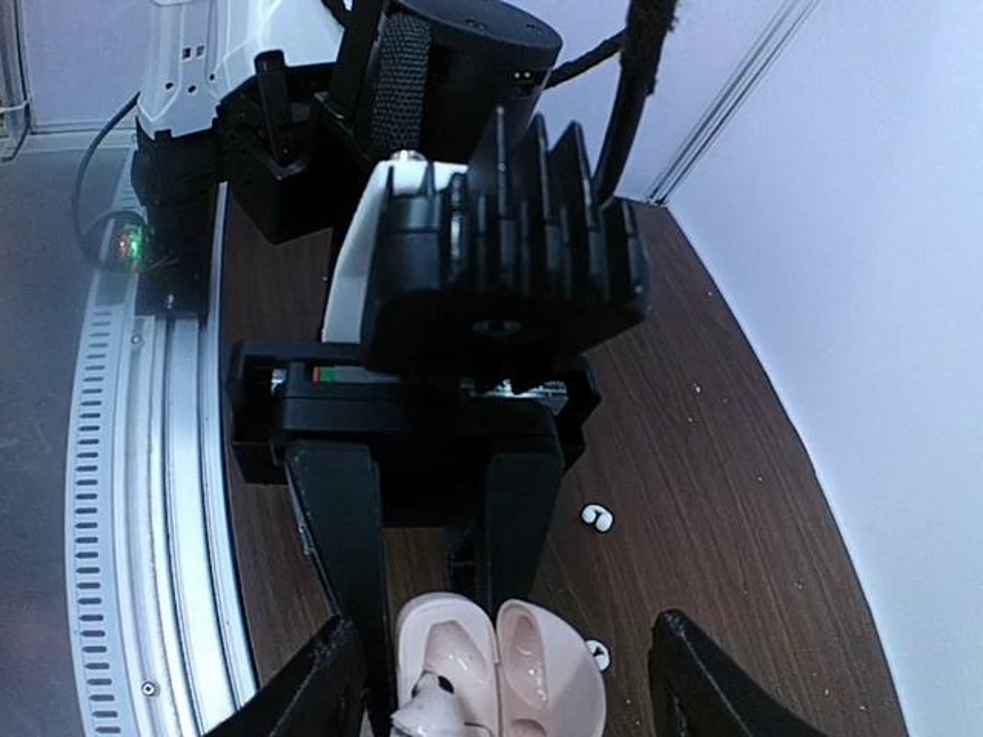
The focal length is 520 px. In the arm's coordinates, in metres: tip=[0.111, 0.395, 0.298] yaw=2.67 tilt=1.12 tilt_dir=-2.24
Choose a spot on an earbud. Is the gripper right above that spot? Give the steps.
Earbud: pixel (595, 515)
Where the gripper would land: (502, 645)
Gap right in the picture ≈ 0.198 m
Gap up in the picture ≈ 0.157 m
Picture right, in the arm's axes = (cos(yaw), sin(yaw)) = (cos(2.67), sin(2.67)) = (-0.891, 0.454)
Picture up, in the arm's axes = (-sin(yaw), cos(yaw)) = (-0.454, -0.891)
Move = gap right * picture right + gap up * picture up = 0.198 * (-0.891, 0.454) + 0.157 * (-0.454, -0.891) = (-0.248, -0.050) m
Target = tip + move = (0.111, 0.395) + (-0.248, -0.050) = (-0.137, 0.345) m
Distance to move = sqrt((-0.248)^2 + (-0.050)^2) = 0.253 m
Lined up (within 0.02 m)? 0.253 >= 0.02, so no
